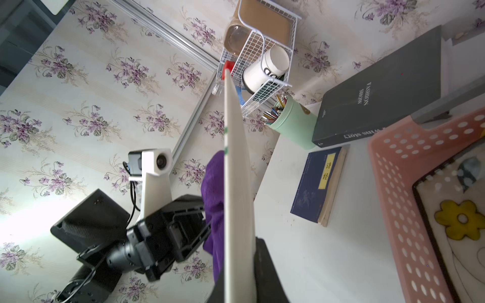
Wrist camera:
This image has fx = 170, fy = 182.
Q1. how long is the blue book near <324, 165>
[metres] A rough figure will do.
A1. 0.19 m

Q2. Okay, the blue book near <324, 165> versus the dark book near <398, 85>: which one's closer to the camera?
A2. the dark book

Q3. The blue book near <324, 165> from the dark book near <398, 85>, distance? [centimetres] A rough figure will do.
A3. 22 cm

